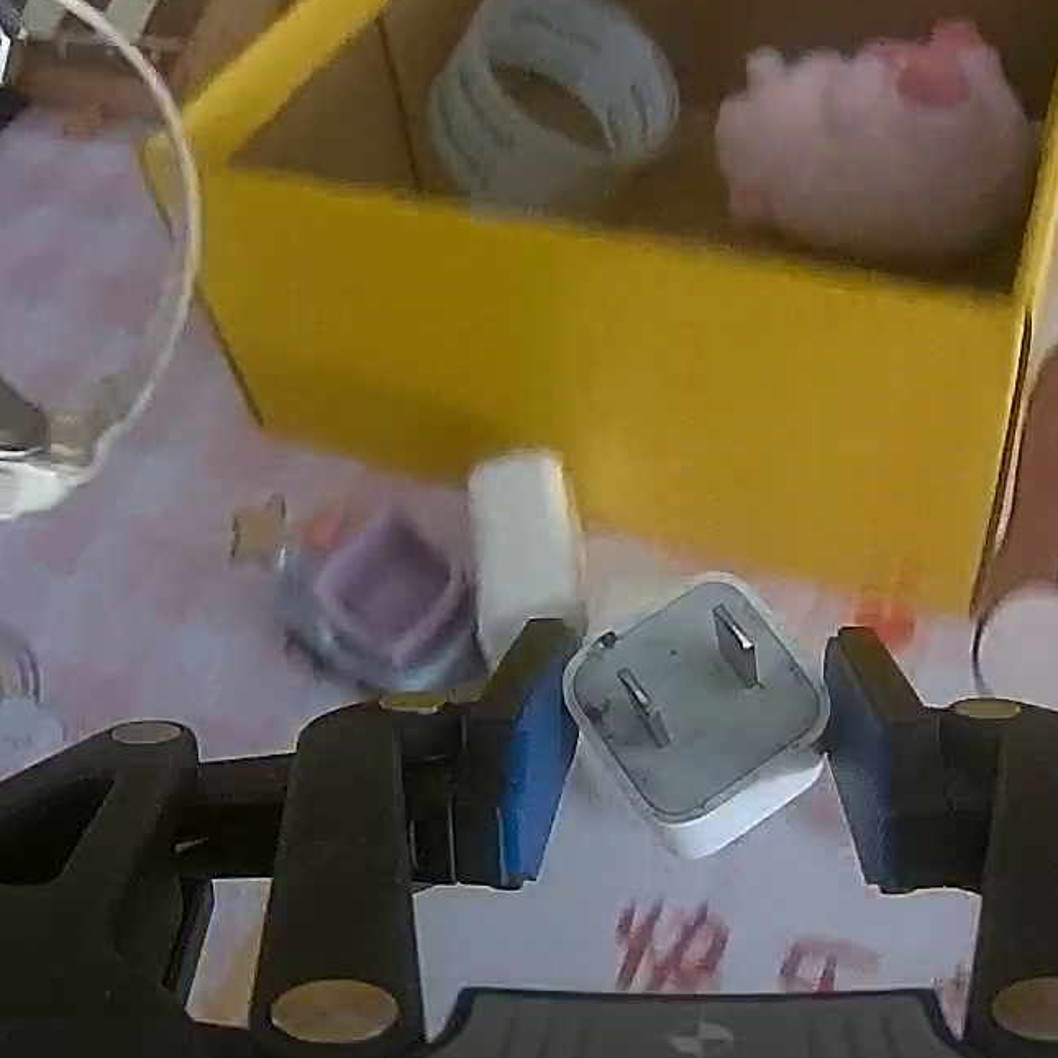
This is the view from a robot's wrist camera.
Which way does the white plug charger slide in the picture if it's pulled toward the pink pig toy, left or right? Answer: Right.
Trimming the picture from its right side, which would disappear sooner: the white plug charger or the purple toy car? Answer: The white plug charger.
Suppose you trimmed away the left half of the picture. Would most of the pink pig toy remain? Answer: Yes.
